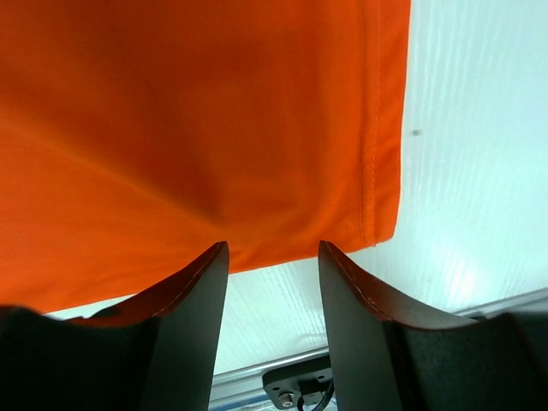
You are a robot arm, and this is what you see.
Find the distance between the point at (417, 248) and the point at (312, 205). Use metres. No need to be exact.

0.08 metres.

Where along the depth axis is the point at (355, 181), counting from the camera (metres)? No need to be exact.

0.16 metres.

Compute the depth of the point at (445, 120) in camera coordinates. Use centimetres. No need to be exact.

15 centimetres.

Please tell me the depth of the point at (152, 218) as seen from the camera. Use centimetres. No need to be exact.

15 centimetres.

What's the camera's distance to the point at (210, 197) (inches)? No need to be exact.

6 inches.

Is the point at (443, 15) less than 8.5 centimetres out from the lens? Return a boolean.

False

